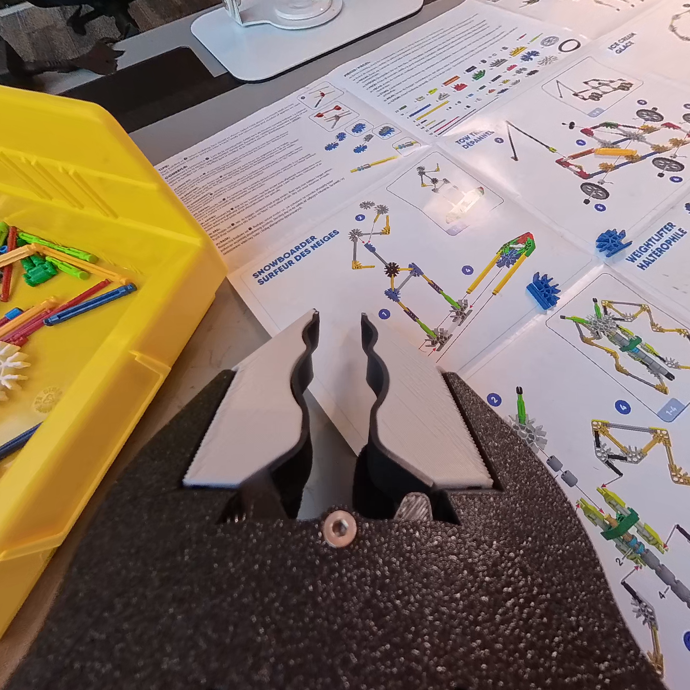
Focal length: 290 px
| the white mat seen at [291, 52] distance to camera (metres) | 0.29 |
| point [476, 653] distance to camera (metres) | 0.04 |
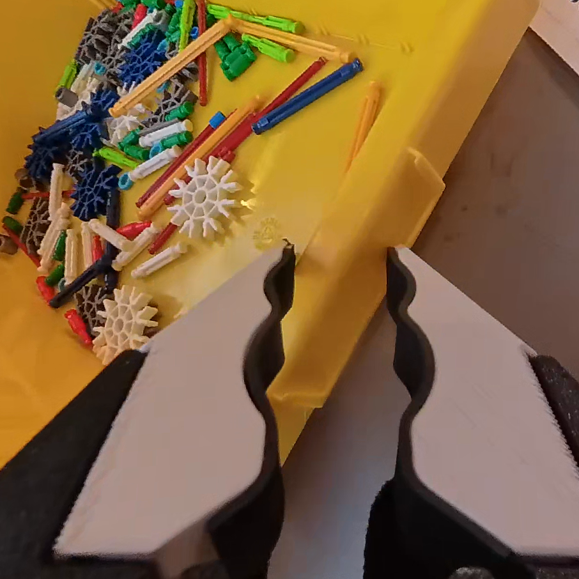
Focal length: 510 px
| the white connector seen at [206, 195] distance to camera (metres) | 0.24 |
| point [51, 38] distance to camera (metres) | 0.33 |
